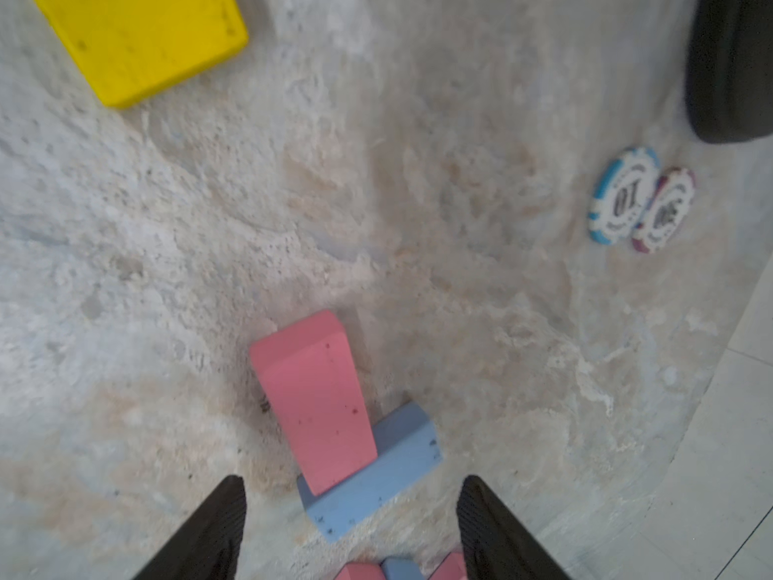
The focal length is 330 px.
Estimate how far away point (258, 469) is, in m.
0.127
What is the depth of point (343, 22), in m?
0.083
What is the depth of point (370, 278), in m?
0.116
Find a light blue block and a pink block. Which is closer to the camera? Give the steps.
Light blue block: pixel (381, 474), depth ≈ 13.5 cm
Pink block: pixel (314, 396), depth ≈ 10.5 cm
Depths: 10.5 < 13.5
Closer to the camera: pink block
